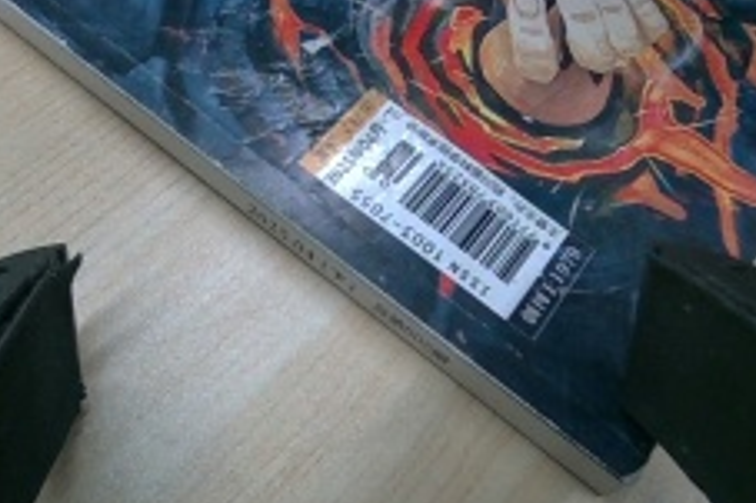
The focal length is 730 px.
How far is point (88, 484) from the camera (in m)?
0.096
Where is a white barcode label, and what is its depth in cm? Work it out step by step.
Pixel: (381, 158)
Edges: (405, 240), (467, 158)
Size in pixels = √((467 − 405)² + (240 − 158)²) = 103 px
True size ≈ 1.6 cm
Distance from the camera = focal length × true size ÷ size in pixels = 730 × 1.6 ÷ 103 = 11.3 cm
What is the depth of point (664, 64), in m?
0.124
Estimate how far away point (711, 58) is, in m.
0.127
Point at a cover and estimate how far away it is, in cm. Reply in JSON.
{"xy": [494, 48], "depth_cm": 12.1}
